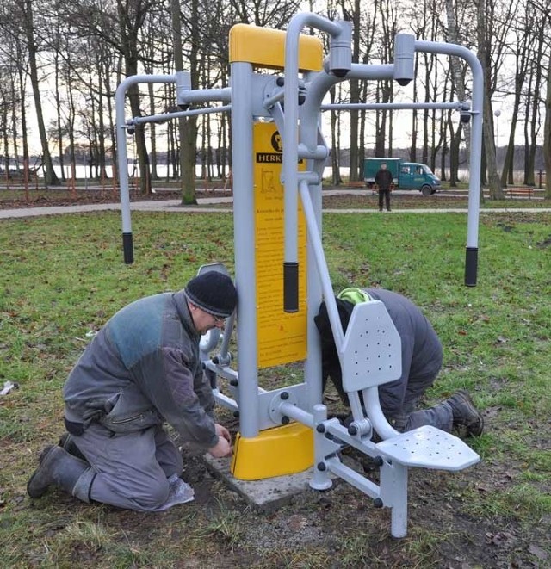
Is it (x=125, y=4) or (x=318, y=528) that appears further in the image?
(x=125, y=4)

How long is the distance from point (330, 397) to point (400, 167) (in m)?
29.5

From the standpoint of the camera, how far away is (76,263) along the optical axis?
8836 mm

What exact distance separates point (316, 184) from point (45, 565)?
199 centimetres

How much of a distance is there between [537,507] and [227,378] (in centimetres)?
179

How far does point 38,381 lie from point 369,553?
2.94m

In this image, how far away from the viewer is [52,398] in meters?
4.29

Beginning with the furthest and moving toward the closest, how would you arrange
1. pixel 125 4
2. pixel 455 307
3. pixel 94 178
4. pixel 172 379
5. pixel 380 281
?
1. pixel 94 178
2. pixel 125 4
3. pixel 380 281
4. pixel 455 307
5. pixel 172 379

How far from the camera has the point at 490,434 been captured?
366 centimetres

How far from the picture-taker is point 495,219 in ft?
45.3

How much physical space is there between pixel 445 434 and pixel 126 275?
6037mm

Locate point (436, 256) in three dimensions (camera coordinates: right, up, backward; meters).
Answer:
(2.33, 0.41, -9.18)

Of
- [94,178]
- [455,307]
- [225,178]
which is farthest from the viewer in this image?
[94,178]

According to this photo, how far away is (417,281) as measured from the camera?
7516 millimetres

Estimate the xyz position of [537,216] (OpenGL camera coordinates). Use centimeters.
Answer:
(589, 153, -1429)

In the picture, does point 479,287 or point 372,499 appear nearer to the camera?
point 372,499

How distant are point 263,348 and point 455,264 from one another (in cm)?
587

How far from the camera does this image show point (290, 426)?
3.31 m

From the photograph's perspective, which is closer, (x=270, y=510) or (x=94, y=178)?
(x=270, y=510)

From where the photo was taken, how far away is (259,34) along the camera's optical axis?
9.70ft

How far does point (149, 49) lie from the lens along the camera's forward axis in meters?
20.4

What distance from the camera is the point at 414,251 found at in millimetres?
9680

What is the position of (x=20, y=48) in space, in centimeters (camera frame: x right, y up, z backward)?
(-1121, 1036, -2794)
